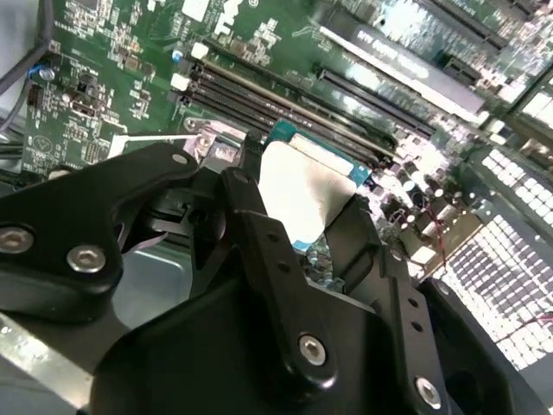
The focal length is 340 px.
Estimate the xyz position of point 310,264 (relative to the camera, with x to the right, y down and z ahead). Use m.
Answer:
(0.031, 0.050, 0.296)

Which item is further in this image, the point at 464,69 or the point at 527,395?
the point at 464,69

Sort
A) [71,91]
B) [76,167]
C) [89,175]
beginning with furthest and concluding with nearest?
[76,167] > [71,91] > [89,175]

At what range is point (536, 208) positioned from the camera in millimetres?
192

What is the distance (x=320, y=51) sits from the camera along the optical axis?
0.20 m

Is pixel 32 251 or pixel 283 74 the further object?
pixel 283 74

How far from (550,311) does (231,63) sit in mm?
223

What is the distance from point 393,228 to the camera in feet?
0.94

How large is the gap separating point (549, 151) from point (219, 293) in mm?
215

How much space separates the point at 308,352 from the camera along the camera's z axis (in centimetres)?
6.1

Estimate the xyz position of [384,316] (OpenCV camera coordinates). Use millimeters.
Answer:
(28, 29, 88)

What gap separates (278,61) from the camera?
206 millimetres

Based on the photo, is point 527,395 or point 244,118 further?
point 244,118

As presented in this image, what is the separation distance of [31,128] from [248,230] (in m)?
0.21

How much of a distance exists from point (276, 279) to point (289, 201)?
78mm

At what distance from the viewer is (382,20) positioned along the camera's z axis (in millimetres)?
195

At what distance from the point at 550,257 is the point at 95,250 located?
0.23m

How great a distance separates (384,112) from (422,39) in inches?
1.82

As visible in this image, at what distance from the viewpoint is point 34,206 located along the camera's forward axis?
6.5 cm

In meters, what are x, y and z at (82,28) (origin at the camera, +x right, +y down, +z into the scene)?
(-0.108, -0.099, 0.190)

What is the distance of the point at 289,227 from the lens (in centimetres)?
15.6

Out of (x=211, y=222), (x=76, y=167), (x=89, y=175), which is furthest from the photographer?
(x=76, y=167)

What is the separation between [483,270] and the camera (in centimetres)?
23.0
